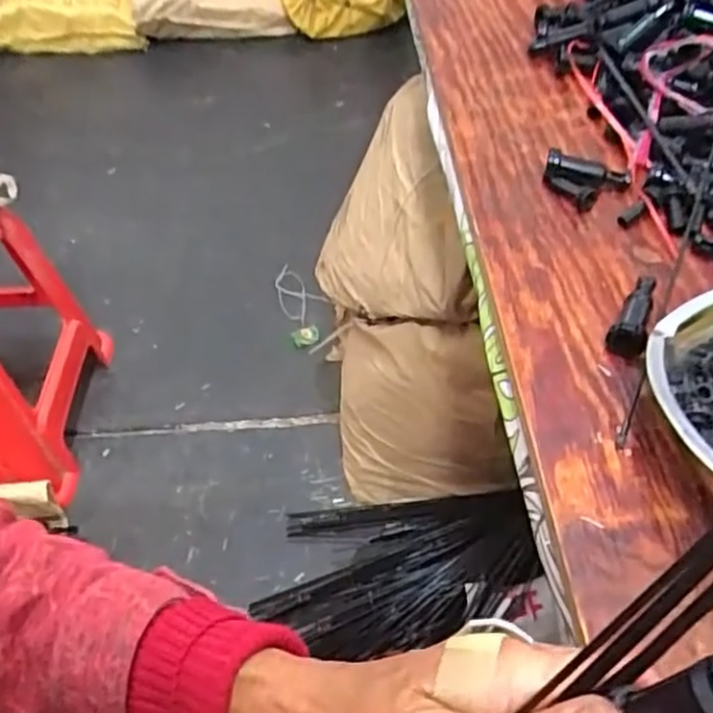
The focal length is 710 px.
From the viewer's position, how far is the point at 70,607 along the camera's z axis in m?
0.286

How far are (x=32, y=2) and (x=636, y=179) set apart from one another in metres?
2.492

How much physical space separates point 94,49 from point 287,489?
1.843 metres

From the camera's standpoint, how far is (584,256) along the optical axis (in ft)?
1.735

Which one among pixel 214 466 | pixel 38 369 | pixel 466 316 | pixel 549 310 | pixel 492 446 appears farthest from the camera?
pixel 38 369

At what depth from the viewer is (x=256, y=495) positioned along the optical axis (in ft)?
4.296

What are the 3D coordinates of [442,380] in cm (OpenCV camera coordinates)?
(12.1, 3.3, 99.7)

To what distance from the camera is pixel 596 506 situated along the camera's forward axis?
0.397 meters

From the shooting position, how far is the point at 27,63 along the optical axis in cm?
235.0

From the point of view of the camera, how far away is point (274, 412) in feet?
4.654

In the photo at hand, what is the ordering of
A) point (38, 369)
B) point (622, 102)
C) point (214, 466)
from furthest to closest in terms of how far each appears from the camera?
1. point (38, 369)
2. point (214, 466)
3. point (622, 102)

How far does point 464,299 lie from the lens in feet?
2.934

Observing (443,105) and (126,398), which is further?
(126,398)

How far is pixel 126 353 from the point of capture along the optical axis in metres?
1.492

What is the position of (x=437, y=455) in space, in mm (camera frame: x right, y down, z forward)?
(129, 158, 1124)

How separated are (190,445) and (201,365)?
21.4 cm

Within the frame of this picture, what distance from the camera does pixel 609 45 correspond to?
0.678 metres

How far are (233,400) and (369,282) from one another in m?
0.504

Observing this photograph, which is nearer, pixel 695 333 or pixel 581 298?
pixel 695 333

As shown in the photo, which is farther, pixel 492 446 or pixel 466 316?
pixel 492 446

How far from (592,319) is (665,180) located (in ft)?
0.535

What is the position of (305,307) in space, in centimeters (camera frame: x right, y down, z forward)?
(-11.9, -11.4, 164.0)

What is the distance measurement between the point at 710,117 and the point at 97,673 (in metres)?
0.597
